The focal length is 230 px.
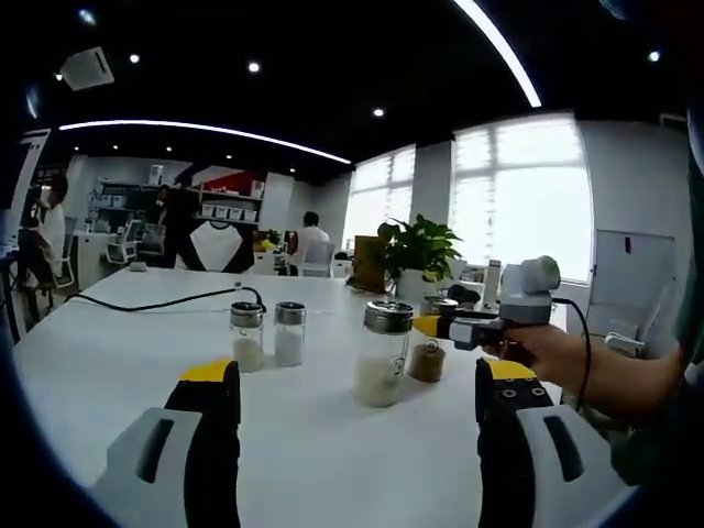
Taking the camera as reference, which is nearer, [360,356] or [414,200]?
[360,356]

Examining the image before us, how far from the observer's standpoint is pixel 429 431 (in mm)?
186

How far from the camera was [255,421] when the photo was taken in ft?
0.56

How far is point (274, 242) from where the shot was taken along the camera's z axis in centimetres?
306.9

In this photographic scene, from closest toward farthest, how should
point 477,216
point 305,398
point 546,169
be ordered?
point 305,398 < point 546,169 < point 477,216

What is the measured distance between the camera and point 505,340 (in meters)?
0.21

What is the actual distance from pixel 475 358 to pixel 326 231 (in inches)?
188.23

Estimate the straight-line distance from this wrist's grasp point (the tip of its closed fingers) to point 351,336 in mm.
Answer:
356

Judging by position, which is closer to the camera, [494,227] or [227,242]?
[227,242]

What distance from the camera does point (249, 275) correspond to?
1019 millimetres

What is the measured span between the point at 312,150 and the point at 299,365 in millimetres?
3860

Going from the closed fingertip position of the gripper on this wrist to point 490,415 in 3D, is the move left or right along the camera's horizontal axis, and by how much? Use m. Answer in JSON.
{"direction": "right", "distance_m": 0.048}

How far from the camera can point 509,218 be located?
1.99 m

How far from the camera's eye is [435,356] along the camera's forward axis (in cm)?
29.2

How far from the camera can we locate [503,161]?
2.01 metres

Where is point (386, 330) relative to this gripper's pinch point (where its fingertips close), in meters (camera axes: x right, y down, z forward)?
(0.030, 0.020, 0.102)

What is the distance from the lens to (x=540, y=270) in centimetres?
18.5

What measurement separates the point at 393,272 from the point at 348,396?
757 millimetres

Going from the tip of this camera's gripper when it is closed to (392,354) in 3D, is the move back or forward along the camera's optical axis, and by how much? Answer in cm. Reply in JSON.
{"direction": "forward", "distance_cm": 10.3}

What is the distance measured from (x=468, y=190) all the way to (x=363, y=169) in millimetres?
2327

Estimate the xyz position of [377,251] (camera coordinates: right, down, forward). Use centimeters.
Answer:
(7.8, -4.4, 101.3)

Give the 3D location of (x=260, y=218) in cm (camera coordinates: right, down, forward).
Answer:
(-215.4, -93.1, 462.0)

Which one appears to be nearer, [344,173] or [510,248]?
[510,248]

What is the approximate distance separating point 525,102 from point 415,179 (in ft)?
6.21

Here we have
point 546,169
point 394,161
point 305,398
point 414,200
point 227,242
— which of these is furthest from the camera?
point 394,161

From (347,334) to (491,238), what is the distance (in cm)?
224.4

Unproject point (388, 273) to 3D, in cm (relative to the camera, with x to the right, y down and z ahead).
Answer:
(12.7, 5.2, 101.3)
